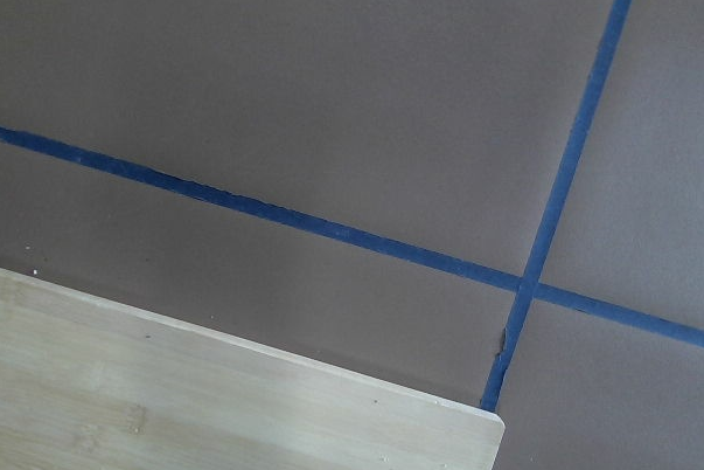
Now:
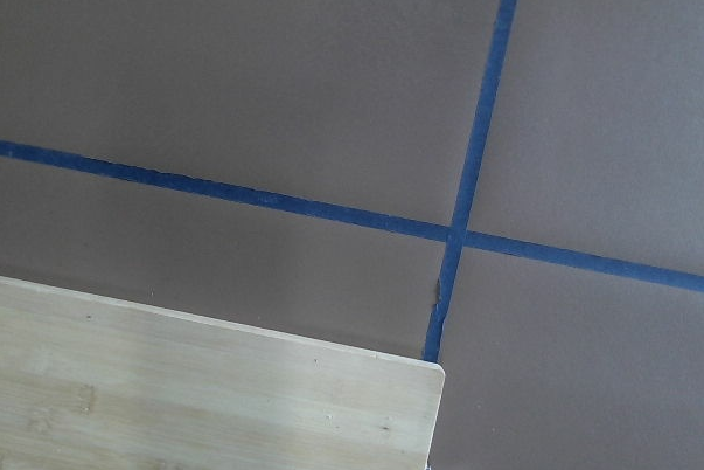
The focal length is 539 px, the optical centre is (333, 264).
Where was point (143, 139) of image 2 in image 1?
[218, 158]
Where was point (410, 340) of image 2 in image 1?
[471, 388]
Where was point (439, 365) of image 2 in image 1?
[499, 416]
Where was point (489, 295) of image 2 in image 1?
[554, 349]
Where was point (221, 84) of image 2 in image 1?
[304, 110]
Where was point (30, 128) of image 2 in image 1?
[102, 135]
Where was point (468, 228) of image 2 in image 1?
[540, 280]
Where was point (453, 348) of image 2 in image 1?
[511, 399]
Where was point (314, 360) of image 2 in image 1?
[374, 401]
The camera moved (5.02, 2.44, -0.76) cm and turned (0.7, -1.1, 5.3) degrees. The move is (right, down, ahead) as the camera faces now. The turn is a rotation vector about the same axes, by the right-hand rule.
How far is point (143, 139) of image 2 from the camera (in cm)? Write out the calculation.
Same point in image 1: (218, 158)
Lens distortion: small
With the camera's turn undone = (218, 158) rotated by (-0.7, 1.1, -5.3) degrees = (220, 176)
Disparity in x = 220 − 143 = 77 px
Pixels from centre = 220 − 333 = -113 px
Depth = (focal length × move right − pixels from centre × move ahead) / disparity = (539 × 5.02 − (-113) × (-0.76)) / 77 = (2705.78 − 85.88) / 77 = 2619.9 / 77 = 34.0 cm
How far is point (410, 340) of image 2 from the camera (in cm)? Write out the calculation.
Same point in image 1: (471, 388)
Lens distortion: small
With the camera's turn undone = (471, 388) rotated by (-0.7, 1.1, -5.3) degrees = (494, 382)
Disparity in x = 494 − 410 = 84 px
Pixels from centre = 494 − 333 = 161 px
Depth = (focal length × move right − pixels from centre × move ahead) / disparity = (539 × 5.02 − 161 × (-0.76)) / 84 = (2705.78 − (-122.36)) / 84 = 2828.14 / 84 = 33.7 cm
